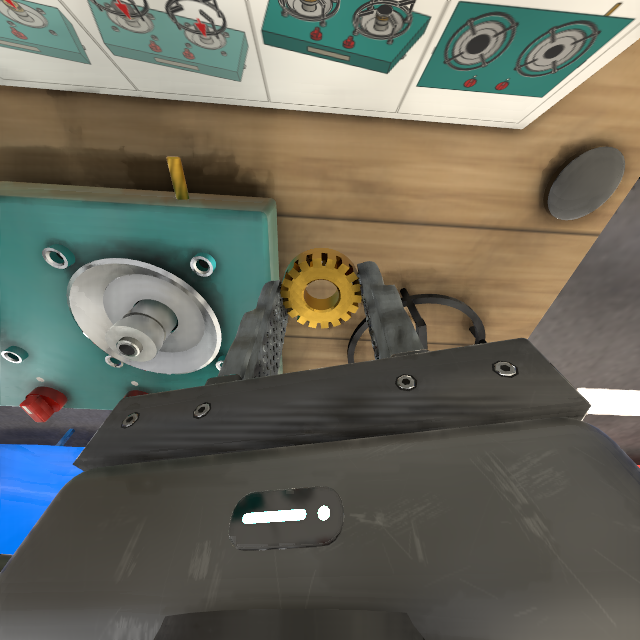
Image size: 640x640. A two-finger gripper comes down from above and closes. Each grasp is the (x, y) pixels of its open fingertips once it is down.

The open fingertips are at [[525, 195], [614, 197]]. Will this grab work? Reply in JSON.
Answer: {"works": true}

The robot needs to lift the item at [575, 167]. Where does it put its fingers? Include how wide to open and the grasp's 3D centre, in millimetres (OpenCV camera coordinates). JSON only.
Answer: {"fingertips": [[546, 228], [612, 130]], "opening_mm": 83, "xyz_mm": [240, -127, 243]}

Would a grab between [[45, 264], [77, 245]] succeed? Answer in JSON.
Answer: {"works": true}

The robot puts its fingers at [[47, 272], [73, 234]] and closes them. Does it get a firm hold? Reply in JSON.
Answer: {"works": true}

